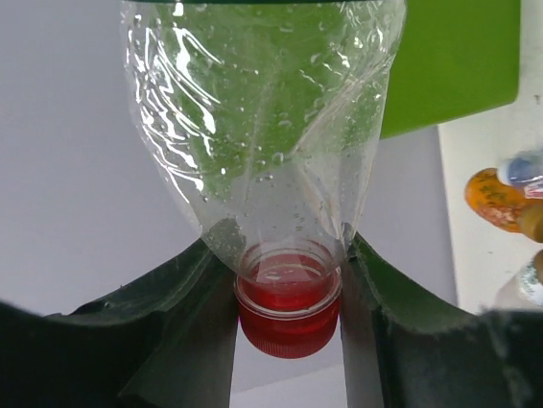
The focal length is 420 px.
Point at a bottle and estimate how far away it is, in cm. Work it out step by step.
Pixel: (530, 216)
Opposite edges: (502, 228), (521, 193)
Size in pixels = √((521 − 502)² + (228 − 193)²) = 40 px
True size ≈ 4.6 cm
Depth = focal length × true size ÷ size in pixels = 420 × 4.6 ÷ 40 = 48.3 cm
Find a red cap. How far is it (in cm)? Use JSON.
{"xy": [289, 295], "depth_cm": 10.8}
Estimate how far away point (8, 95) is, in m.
0.60
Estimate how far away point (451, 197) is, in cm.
75.4
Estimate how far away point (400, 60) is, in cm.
44.8
